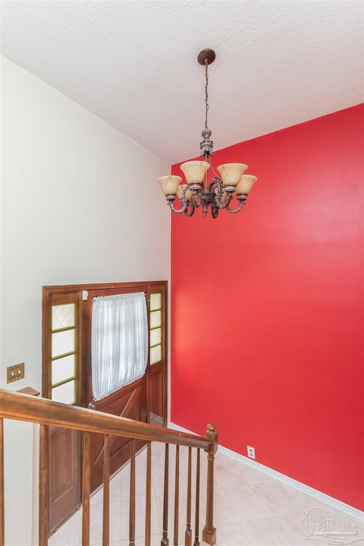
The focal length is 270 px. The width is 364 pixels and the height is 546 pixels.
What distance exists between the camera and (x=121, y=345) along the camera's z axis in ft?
9.11

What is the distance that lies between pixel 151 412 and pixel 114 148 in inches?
122

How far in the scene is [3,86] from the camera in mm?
1807

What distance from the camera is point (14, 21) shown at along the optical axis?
1567 millimetres

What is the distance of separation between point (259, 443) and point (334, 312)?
5.43 ft

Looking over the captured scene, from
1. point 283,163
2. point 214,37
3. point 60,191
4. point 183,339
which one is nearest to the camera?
point 214,37

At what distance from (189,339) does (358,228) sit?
2.24 metres

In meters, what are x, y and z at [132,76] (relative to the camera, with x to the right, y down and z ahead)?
(-0.37, -1.48, 2.00)

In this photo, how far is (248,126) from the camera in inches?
106

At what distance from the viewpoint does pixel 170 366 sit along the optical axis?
12.0 ft

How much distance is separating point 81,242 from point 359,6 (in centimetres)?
245

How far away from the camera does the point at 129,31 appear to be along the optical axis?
5.34 ft

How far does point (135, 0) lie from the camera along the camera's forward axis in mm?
1443

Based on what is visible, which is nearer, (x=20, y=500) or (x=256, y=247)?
(x=20, y=500)

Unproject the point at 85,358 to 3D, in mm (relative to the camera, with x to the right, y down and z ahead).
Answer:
(-897, 790, 2459)

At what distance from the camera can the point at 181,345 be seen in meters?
3.56

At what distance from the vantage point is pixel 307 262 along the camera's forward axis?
260 centimetres

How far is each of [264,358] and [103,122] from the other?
2.93 meters

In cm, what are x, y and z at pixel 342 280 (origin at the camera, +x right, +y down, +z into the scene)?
(146, 7, 241)

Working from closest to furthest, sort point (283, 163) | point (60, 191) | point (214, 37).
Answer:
point (214, 37)
point (60, 191)
point (283, 163)

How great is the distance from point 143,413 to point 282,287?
2.19 m

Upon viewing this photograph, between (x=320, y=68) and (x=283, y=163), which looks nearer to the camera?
(x=320, y=68)
